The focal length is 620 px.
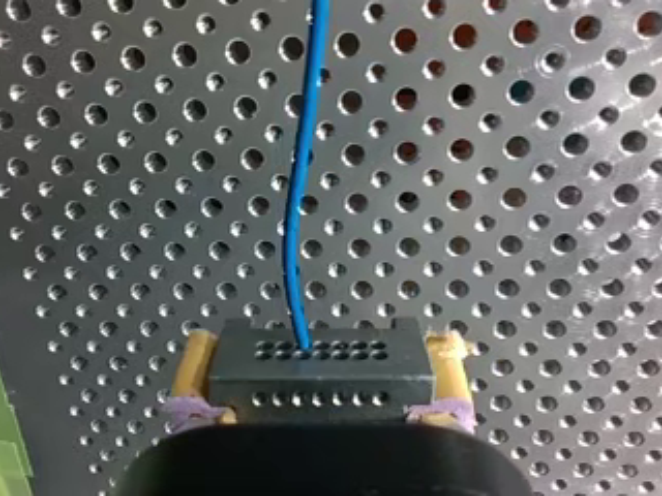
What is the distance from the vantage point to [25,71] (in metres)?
0.238

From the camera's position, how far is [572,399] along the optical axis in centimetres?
28.1

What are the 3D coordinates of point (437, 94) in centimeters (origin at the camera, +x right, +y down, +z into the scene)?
(3.8, -5.5, 22.7)

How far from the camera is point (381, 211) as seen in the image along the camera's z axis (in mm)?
249

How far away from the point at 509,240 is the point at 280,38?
0.119m

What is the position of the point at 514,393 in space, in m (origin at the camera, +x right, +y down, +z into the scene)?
(0.083, 0.066, 0.282)

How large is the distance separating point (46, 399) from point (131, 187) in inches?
5.26

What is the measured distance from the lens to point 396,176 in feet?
0.795

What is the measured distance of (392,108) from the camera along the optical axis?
0.757ft

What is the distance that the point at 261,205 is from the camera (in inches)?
10.17

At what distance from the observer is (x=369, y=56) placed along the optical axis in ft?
0.734

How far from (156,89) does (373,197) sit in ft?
0.304

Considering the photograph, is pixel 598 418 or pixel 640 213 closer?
pixel 640 213

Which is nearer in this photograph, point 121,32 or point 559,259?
point 121,32

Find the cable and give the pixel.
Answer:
[296, 207]

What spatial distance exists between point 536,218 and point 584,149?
31 millimetres

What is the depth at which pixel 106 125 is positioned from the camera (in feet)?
0.801

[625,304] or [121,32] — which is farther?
[625,304]

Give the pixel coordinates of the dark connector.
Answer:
[315, 366]
